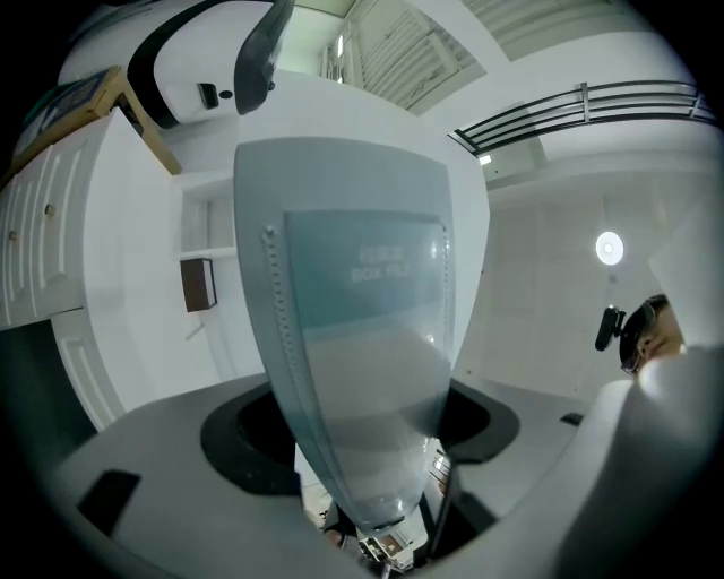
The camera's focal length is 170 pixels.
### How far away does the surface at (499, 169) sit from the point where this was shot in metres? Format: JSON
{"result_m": 2.251}

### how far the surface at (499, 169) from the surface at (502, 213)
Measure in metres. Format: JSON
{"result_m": 0.851}

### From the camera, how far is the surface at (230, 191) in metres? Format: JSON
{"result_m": 0.525}

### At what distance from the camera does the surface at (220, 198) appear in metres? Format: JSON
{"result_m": 0.539}

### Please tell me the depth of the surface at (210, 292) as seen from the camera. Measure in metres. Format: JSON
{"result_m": 0.534}

